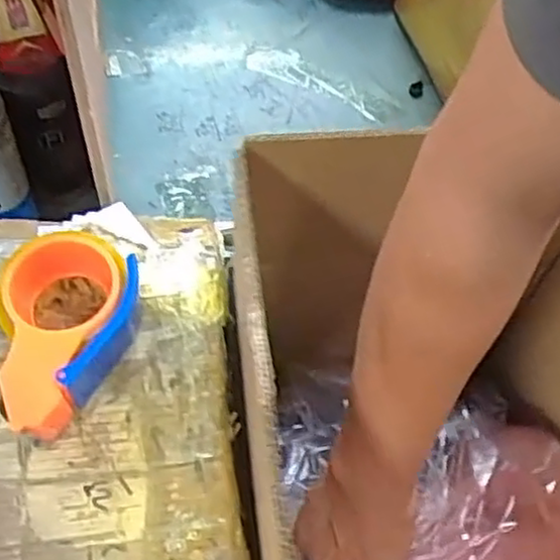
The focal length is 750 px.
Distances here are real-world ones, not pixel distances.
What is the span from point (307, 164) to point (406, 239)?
16.1 centimetres

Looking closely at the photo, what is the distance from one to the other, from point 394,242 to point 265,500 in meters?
0.30

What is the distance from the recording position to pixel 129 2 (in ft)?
3.03

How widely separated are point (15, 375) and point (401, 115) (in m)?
0.53

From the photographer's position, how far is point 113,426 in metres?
0.54

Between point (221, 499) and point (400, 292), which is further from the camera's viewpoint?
point (221, 499)

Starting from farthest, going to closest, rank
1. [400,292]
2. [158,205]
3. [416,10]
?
[416,10]
[158,205]
[400,292]

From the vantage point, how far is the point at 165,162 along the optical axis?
0.78 metres

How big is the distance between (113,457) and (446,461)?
0.886 feet

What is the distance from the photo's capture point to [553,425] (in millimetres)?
691

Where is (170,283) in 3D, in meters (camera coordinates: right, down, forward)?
(-0.086, 0.002, 0.589)

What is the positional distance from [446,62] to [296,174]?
15.78 inches

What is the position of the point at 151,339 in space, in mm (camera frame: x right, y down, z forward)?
(-96, 45, 563)

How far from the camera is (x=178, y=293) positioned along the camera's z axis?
0.59 meters

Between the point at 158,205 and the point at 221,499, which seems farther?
the point at 158,205

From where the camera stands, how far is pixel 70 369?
0.49 metres

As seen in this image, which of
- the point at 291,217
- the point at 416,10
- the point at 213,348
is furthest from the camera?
the point at 416,10

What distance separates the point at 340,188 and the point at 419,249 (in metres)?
0.17

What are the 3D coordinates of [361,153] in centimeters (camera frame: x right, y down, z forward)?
(5.7, -8.8, 52.3)

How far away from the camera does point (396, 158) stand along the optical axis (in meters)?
0.53

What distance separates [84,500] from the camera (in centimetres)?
51.1

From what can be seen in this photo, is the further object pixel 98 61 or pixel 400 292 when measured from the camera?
pixel 98 61

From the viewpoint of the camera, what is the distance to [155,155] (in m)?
0.78
